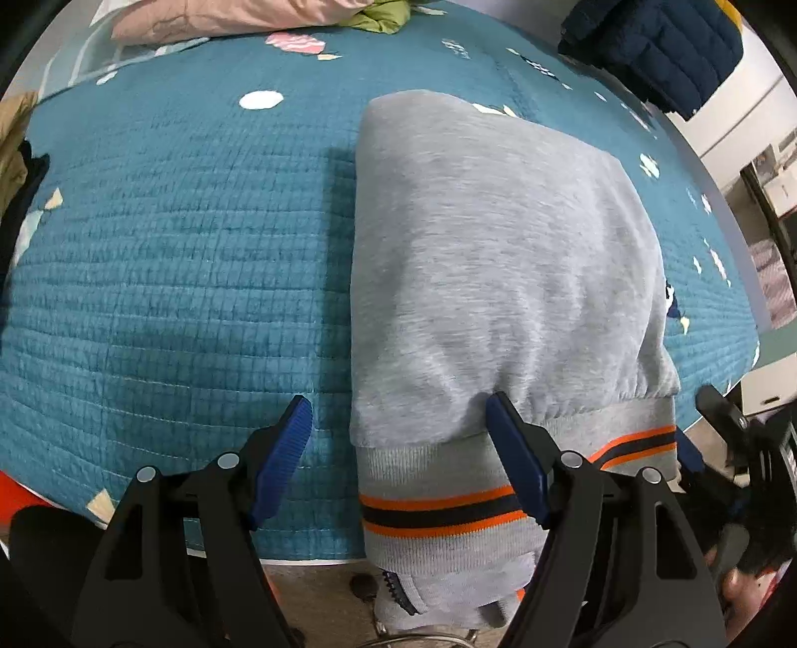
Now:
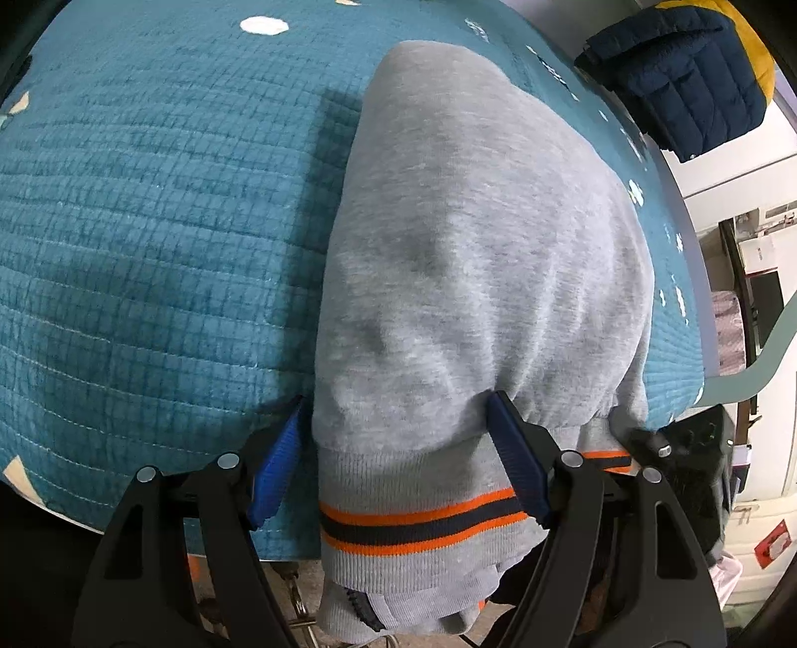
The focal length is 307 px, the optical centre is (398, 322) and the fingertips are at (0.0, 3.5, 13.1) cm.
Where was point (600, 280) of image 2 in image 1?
[593, 263]
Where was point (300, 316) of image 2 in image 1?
[343, 348]
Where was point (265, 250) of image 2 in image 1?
[307, 299]
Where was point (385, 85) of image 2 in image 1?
[365, 144]
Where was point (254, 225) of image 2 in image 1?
[295, 281]
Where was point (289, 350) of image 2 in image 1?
[338, 375]
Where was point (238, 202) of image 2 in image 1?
[278, 264]
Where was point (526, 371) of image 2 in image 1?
[533, 365]
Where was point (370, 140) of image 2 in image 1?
[362, 195]
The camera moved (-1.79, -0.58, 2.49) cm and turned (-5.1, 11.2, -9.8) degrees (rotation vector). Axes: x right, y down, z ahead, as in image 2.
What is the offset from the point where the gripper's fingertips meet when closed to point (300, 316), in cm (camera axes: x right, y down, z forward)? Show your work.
Match in image 1: (343, 348)
Lens distortion: too large to triangulate
Estimated depth ≈ 12.7 cm
Right of the camera ≈ -4.2 cm
Down from the camera ≈ -0.3 cm
From the fingertips = (right, down, depth) - fingertips = (-4.2, -0.3, 12.7) - (0.0, 3.5, 13.1) = (-4.2, -3.8, -0.4) cm
If I closed now, would that point be between the fingertips? no
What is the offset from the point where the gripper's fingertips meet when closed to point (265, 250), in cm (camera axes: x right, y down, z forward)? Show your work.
Match in image 1: (307, 299)
Lens distortion: too large to triangulate
Estimated depth ≈ 12.5 cm
Right of the camera ≈ -5.9 cm
Down from the camera ≈ -3.2 cm
From the fingertips = (right, down, depth) - fingertips = (-5.9, -3.2, 12.5) - (0.0, 3.5, 13.1) = (-5.9, -6.7, -0.6) cm
If I closed now, would that point be between the fingertips? no
